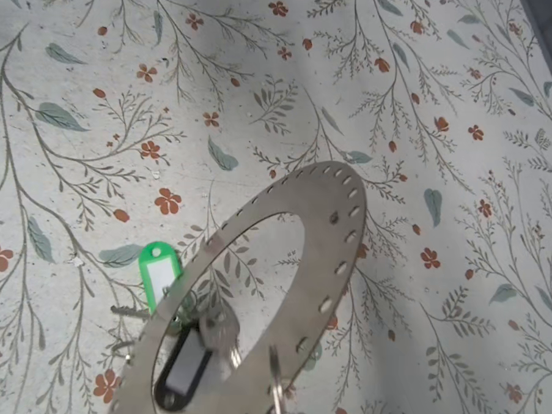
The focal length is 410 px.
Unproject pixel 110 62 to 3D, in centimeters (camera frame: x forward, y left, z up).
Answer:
(29.0, 11.4, 9.4)

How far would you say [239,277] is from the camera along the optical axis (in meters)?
0.264

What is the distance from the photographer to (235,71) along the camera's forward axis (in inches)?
12.65

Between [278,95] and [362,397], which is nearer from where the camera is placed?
[362,397]

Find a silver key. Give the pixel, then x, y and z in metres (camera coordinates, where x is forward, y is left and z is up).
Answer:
(217, 331), at (0.247, 0.035, -0.069)

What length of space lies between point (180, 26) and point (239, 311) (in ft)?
0.681

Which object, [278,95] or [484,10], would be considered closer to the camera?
[278,95]

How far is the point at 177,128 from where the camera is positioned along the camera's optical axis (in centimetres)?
28.8

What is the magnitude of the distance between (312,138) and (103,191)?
15.5 centimetres

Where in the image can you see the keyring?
(325, 285)

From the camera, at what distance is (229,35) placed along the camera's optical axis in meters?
0.332

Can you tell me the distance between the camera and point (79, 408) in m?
0.215

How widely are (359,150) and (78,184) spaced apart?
8.10 inches

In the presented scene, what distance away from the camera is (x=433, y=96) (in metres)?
0.384

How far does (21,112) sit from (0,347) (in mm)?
131

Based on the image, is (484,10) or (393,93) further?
(484,10)

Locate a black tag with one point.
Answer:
(184, 364)

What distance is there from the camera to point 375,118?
1.149 ft

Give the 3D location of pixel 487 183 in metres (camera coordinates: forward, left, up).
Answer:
(0.366, -0.191, 0.020)

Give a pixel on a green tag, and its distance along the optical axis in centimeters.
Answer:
(156, 276), 24.2 centimeters

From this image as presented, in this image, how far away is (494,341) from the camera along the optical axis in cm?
30.9
